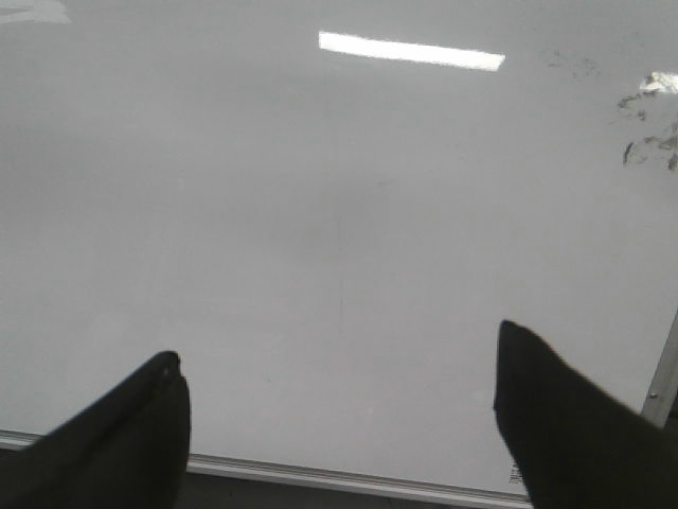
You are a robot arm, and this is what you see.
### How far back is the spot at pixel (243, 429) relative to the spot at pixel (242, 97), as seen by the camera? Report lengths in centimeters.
8.5 centimetres.

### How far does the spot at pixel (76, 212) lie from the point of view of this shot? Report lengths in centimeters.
37.1 centimetres.

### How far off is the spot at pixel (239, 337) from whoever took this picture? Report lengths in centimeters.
39.7 centimetres.

